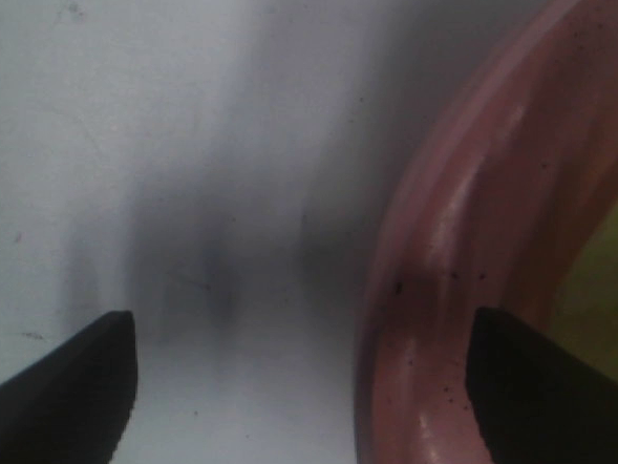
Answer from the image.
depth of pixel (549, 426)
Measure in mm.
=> 90 mm
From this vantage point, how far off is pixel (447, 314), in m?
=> 0.123 m
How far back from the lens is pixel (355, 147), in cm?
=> 12.7 cm
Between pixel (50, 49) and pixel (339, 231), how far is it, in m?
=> 0.078 m
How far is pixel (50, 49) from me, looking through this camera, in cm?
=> 11.5 cm
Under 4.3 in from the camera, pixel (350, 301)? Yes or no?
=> no
